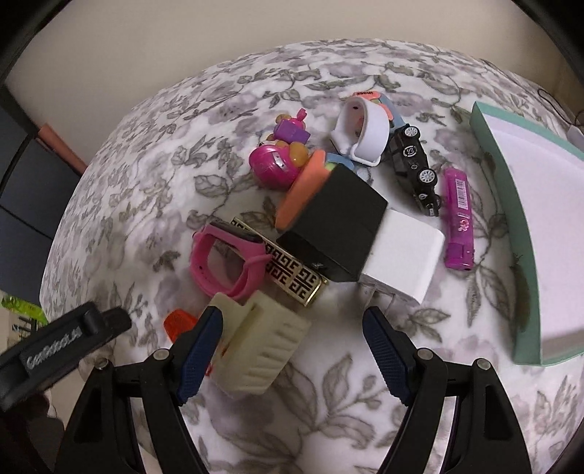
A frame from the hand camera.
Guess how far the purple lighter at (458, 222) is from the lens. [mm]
~116 millimeters

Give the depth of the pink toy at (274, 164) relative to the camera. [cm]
~14.4 centimeters

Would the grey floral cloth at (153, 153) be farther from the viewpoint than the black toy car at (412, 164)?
yes

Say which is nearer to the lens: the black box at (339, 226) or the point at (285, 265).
the black box at (339, 226)

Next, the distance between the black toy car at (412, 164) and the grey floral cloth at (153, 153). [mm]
~335 millimeters

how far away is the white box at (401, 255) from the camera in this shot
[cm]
~10.6 centimeters

